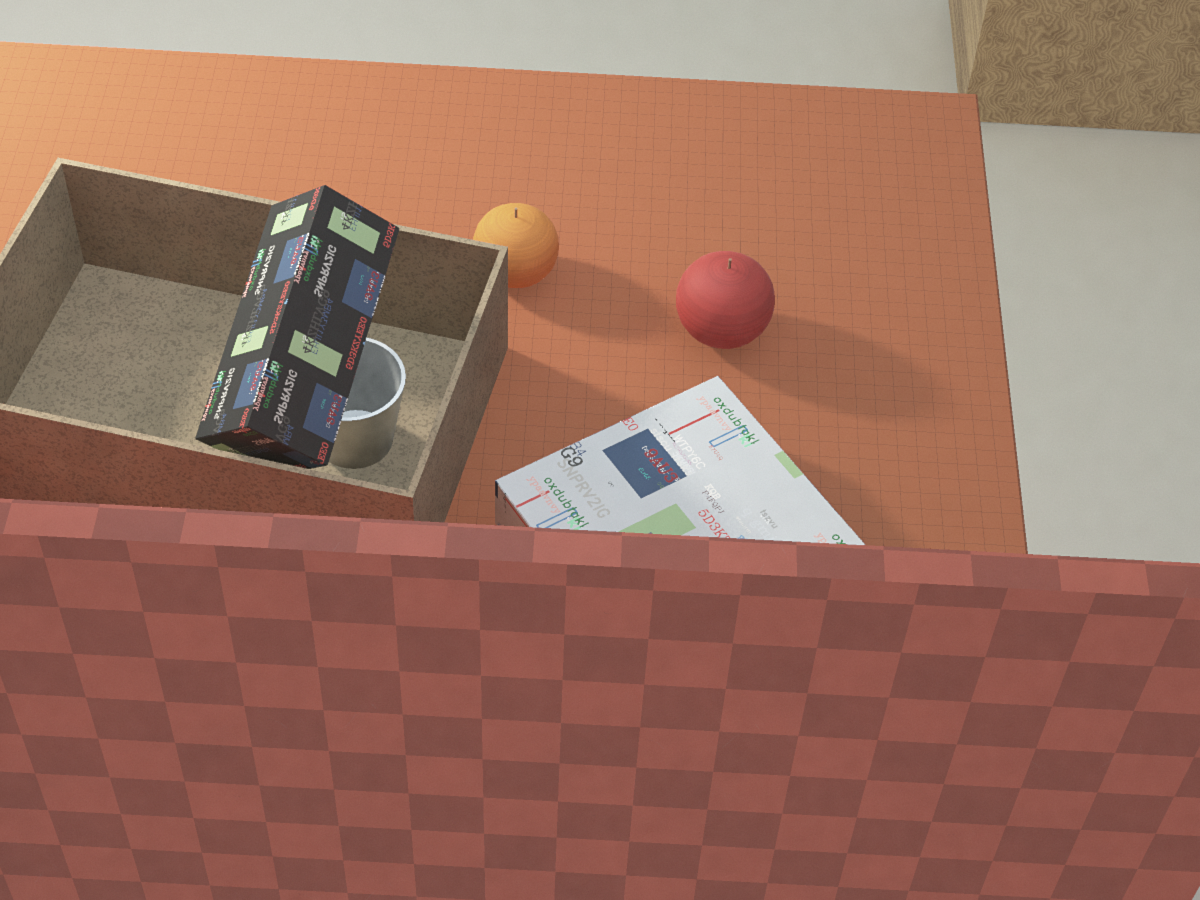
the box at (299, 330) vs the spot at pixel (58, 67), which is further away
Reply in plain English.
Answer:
Between the spot at pixel (58, 67) and the box at (299, 330), the one that lies farther from the camera is the spot at pixel (58, 67).
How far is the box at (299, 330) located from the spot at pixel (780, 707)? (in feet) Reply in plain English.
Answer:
The actual distance between the box at (299, 330) and the spot at pixel (780, 707) is close to 2.0 feet.
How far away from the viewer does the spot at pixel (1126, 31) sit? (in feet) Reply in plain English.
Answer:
The distance from the camera to the spot at pixel (1126, 31) is 9.8 feet.
